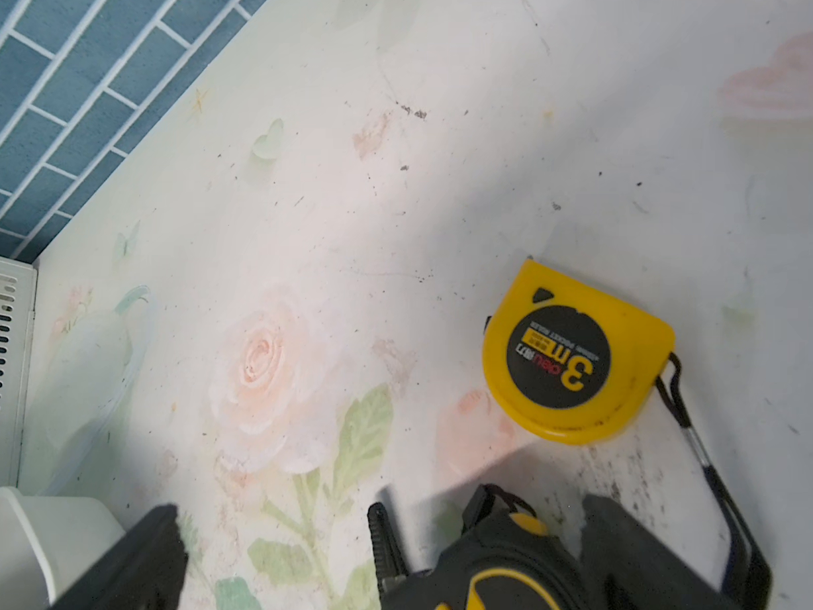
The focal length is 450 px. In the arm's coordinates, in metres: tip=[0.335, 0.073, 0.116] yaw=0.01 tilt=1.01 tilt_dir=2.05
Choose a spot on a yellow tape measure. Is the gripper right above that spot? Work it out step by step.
Yellow tape measure: pixel (570, 354)
Spot straight below the gripper: (521, 496)
Error right in the picture ~ 0.027 m
Error up in the picture ~ 0.045 m
Picture right, in the arm's axes = (cos(yaw), sin(yaw)) = (cos(0.01), sin(0.01)) = (1.000, 0.010)
Picture up, in the arm's axes = (-sin(yaw), cos(yaw)) = (-0.010, 1.000)
Move = error right * picture right + error up * picture up = 0.027 * (1.000, 0.010) + 0.045 * (-0.010, 1.000) = (0.027, 0.045) m
Goal = tip + move = (0.335, 0.073) + (0.027, 0.045) = (0.362, 0.118) m
Distance to move = sqrt(0.027**2 + 0.045**2) = 0.052 m
Lined up (within 0.02 m)? 0.052 >= 0.02, so no
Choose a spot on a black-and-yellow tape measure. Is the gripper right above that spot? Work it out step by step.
Black-and-yellow tape measure: pixel (490, 595)
Spot straight below the gripper: (521, 496)
Error right in the picture ~ -0.006 m
Error up in the picture ~ -0.026 m
Picture right, in the arm's axes = (cos(yaw), sin(yaw)) = (cos(0.01), sin(0.01)) = (1.000, 0.010)
Picture up, in the arm's axes = (-sin(yaw), cos(yaw)) = (-0.010, 1.000)
Move = error right * picture right + error up * picture up = -0.006 * (1.000, 0.010) + (-0.026) * (-0.010, 1.000) = (-0.006, -0.026) m
Goal = tip + move = (0.335, 0.073) + (-0.006, -0.026) = (0.329, 0.047) m
Distance to move = sqrt((-0.006)**2 + (-0.026)**2) = 0.027 m
Lined up (within 0.02 m)? 0.027 >= 0.02, so no
